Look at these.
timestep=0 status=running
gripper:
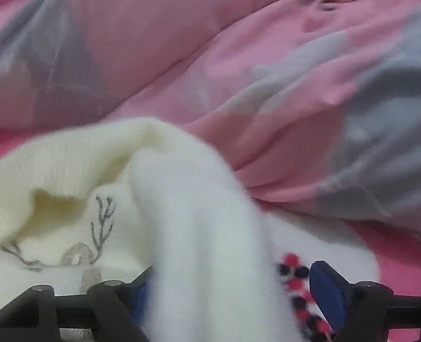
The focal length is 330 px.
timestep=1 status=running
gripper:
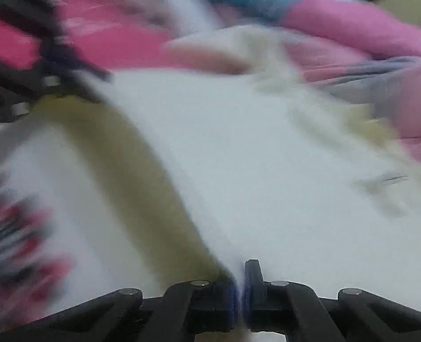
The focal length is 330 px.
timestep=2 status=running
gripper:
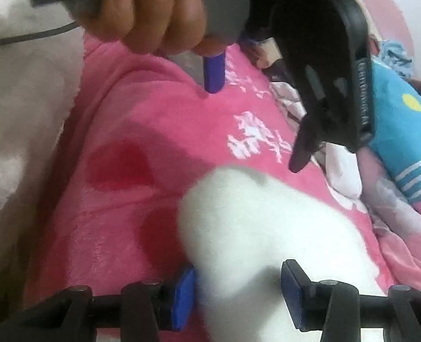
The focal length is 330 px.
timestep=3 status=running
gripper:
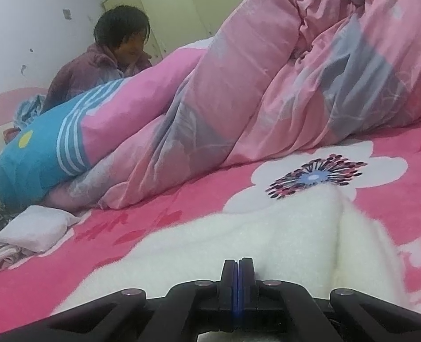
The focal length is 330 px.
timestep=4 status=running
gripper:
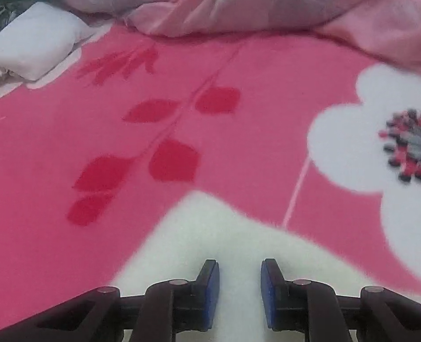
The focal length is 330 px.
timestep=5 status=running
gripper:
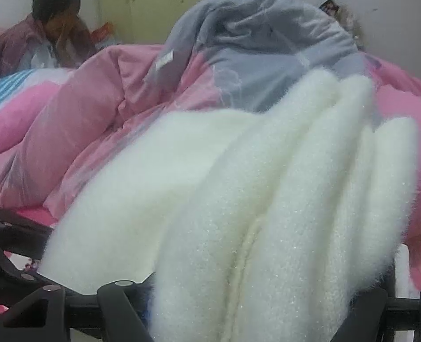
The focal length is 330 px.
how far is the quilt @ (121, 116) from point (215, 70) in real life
Estimated: 9.6 inches.
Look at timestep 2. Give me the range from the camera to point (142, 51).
Looks like 5.1 inches.
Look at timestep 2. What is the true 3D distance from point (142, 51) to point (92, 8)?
Roughly 1.2 inches in a straight line.
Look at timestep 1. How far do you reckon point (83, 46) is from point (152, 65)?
Straight line: 3.7 inches.
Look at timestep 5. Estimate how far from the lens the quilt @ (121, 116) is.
Roughly 26.6 inches.
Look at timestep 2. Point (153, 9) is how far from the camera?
It's roughly 4.3 inches from the lens.
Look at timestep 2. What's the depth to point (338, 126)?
Point (338, 126) sits about 6.6 inches away.
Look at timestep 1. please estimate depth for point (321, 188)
I'd estimate 12.0 inches.
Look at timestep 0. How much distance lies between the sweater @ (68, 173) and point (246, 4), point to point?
Somewhere around 7.8 inches.
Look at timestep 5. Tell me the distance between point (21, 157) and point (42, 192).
roughly 3.8 inches
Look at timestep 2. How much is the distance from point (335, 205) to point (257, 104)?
Best guess: 7.8 inches.
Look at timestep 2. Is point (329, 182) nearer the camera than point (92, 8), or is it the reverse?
Going with point (92, 8).
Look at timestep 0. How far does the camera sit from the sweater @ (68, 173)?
6.7 inches.
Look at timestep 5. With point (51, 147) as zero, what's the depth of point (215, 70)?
Close to -5.4 inches.
